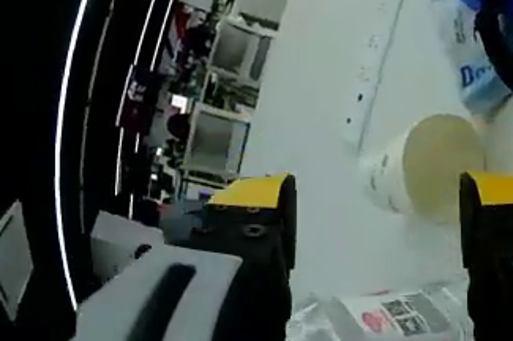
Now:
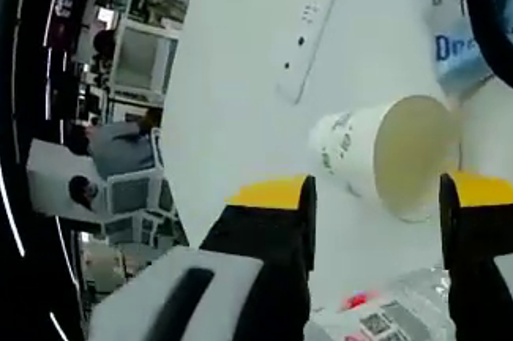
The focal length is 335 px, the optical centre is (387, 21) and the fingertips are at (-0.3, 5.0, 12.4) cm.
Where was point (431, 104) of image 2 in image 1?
[452, 120]
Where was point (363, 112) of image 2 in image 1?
[399, 137]
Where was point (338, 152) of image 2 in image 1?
[379, 171]
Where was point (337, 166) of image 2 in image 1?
[379, 185]
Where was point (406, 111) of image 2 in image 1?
[428, 127]
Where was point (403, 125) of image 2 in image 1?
[426, 140]
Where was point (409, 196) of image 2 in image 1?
[439, 202]
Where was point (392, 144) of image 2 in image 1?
[419, 153]
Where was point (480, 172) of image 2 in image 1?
[502, 174]
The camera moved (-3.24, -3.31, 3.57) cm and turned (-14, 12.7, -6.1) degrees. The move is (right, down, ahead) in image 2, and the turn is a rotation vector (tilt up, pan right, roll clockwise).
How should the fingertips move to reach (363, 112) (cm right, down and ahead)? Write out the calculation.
Same point in image 1: (399, 137)
Lens distortion: small
Without the rotation = (399, 137) rotated by (14, -12.7, 6.1) degrees = (317, 49)
Disparity in y = 49 − 112 = -63 px
Pixels from centre = 49 − 21 = 28 px
Depth = (focal length × move down − pixels from centre × move ahead) / disparity = (335 × (-3.31) − 28 × 3.57) / (-63) = (-1108.85 − 99.96) / (-63) = -1208.81 / (-63) = 19.2 cm
Right of the camera ≈ -1.4 cm
Down from the camera ≈ 5.4 cm
Offset = (right, down, depth) − fingertips = (-1.4, 5.4, 19.2) − (-0.3, 5.0, 12.4) = (-1.1, 0.4, 6.8) cm
If I closed now, would that point be between the fingertips? no
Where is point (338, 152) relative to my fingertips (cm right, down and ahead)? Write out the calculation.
Same point in image 1: (379, 171)
Lens distortion: large, but it has little effect on this depth
Without the rotation = (379, 171) rotated by (14, -12.7, 6.1) degrees = (295, 79)
Disparity in y = 79 − 152 = -73 px
Pixels from centre = 79 − 21 = 58 px
Depth = (focal length × move down − pixels from centre × move ahead) / disparity = (335 × (-3.31) − 58 × 3.57) / (-73) = (-1108.85 − 207.06) / (-73) = -1315.91 / (-73) = 18.0 cm
Right of the camera ≈ -2.8 cm
Down from the camera ≈ 7.5 cm
Offset = (right, down, depth) − fingertips = (-2.8, 7.5, 18.0) − (-0.3, 5.0, 12.4) = (-2.5, 2.5, 5.6) cm
If I closed now, would that point be between the fingertips? no
